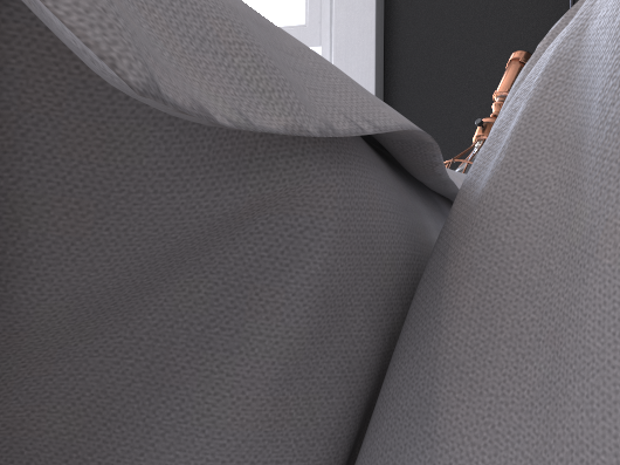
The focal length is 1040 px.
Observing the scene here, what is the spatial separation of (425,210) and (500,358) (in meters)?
0.17

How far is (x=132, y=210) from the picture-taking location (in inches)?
11.2

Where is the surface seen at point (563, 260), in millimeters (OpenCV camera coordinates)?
(71, 8, 292)

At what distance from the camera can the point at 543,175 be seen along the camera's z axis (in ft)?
1.06

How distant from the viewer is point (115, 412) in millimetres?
323

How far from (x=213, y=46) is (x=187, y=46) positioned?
0.01m

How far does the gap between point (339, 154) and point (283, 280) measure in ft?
0.14

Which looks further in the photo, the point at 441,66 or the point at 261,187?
the point at 441,66

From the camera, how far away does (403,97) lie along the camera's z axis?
4.32 metres

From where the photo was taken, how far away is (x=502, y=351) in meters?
0.30

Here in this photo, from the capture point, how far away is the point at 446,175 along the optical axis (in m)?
0.43

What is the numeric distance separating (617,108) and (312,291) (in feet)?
0.35

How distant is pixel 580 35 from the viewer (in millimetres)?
341

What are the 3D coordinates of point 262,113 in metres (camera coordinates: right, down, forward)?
(-0.01, -0.03, 0.24)

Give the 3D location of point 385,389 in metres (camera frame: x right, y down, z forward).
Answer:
(0.03, 0.05, 0.34)

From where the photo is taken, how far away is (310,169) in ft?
1.03

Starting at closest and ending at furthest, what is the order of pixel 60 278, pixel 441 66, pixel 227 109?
pixel 227 109 < pixel 60 278 < pixel 441 66

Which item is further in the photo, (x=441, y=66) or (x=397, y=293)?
(x=441, y=66)

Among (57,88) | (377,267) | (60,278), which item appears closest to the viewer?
(57,88)

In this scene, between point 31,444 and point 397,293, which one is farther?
point 397,293

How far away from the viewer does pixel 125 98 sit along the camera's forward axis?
267 millimetres

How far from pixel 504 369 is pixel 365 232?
7 cm
